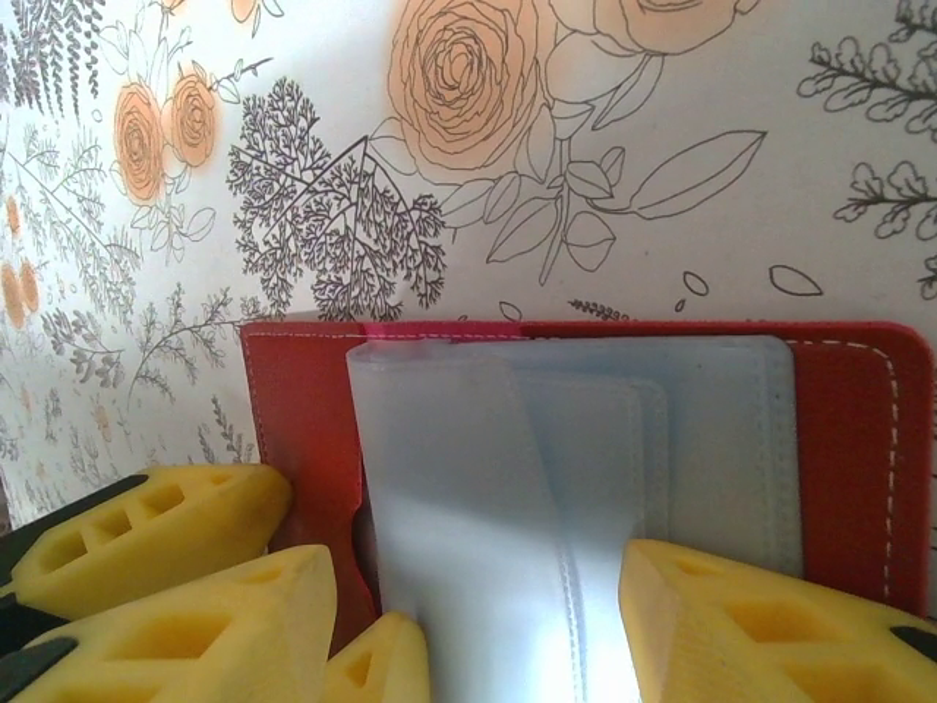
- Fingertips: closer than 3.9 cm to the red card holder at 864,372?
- no
